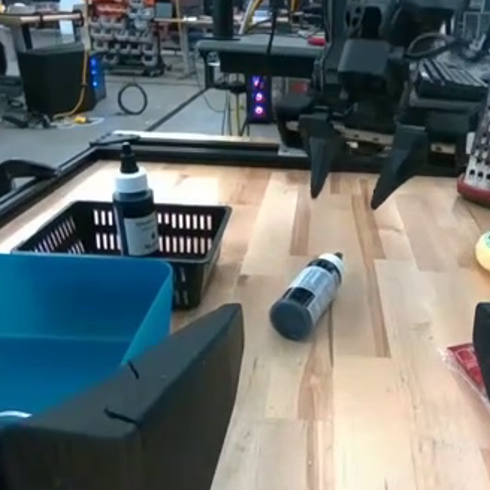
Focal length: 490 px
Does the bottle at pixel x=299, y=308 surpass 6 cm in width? No
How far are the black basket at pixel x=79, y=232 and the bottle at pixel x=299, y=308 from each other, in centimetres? 24.2 cm
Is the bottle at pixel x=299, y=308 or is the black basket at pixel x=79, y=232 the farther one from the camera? The black basket
